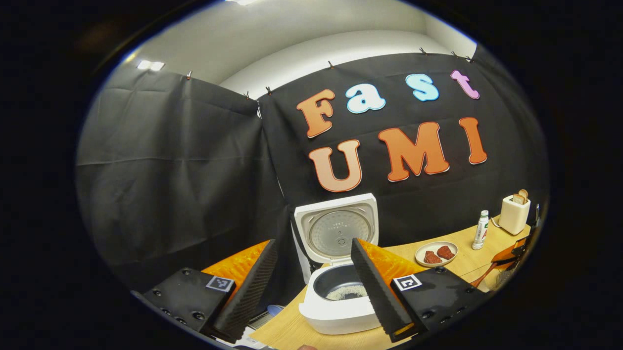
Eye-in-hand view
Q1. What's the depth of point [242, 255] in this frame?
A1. 10.4 centimeters

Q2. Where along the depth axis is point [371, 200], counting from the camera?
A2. 40.0 centimeters

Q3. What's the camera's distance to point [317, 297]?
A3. 29.9 centimeters

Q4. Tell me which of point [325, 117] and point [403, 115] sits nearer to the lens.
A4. point [403, 115]

